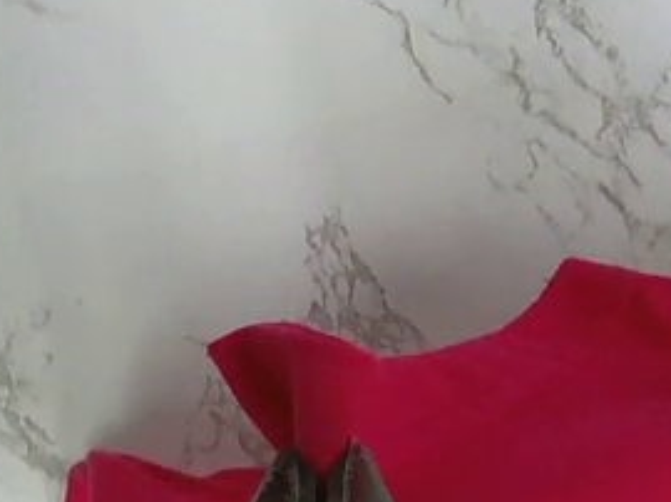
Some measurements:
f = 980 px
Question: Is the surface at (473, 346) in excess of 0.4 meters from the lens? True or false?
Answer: False

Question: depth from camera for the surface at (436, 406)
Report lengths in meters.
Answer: Roughly 0.24 meters from the viewpoint.

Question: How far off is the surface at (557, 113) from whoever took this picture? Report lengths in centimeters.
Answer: Approximately 29 centimeters.

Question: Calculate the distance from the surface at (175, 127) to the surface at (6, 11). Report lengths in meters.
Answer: Looks like 0.06 meters.

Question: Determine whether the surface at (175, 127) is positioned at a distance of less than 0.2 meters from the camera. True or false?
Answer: False

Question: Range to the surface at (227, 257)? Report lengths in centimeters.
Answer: 28 centimeters or so.

